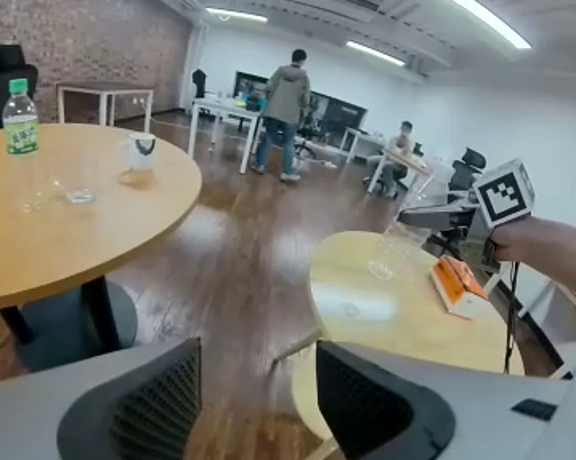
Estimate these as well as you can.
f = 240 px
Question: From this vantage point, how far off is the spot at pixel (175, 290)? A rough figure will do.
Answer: 1.2m

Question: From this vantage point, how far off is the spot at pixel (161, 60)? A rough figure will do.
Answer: 4.0m

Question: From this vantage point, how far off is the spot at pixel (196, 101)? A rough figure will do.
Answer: 2.5m

